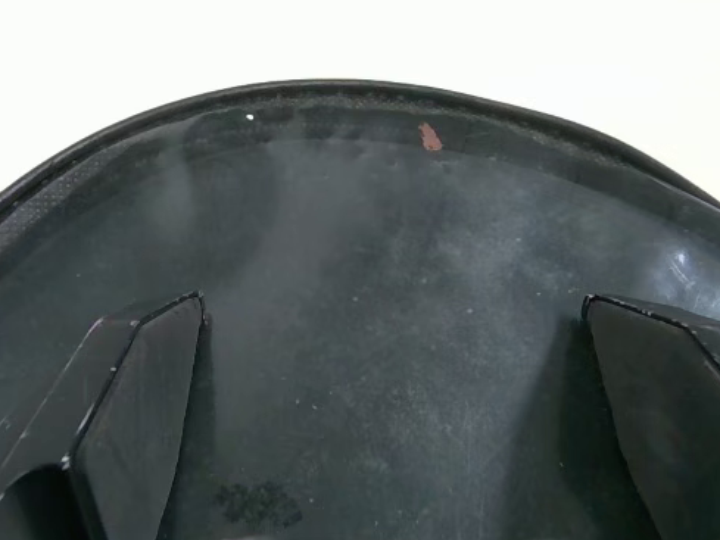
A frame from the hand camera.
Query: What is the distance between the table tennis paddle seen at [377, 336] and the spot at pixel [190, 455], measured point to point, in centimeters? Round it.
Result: It's about 4 centimeters.
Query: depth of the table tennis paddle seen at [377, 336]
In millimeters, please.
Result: The camera is 105 millimeters from the table tennis paddle seen at [377, 336].
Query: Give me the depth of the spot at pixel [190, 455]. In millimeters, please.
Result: The camera is 92 millimeters from the spot at pixel [190, 455].
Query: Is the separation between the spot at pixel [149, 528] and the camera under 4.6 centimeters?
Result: Nope
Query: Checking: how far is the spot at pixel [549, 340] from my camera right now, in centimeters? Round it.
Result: I'd estimate 11 centimeters.
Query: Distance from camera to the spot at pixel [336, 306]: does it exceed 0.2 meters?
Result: Nope
